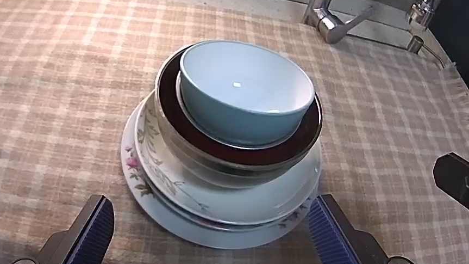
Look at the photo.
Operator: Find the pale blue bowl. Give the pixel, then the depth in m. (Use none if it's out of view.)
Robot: (x=245, y=92), 0.277 m
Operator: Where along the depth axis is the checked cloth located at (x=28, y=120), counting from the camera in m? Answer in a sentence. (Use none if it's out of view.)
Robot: From the lens, the checked cloth located at (x=28, y=120) is about 0.342 m away.
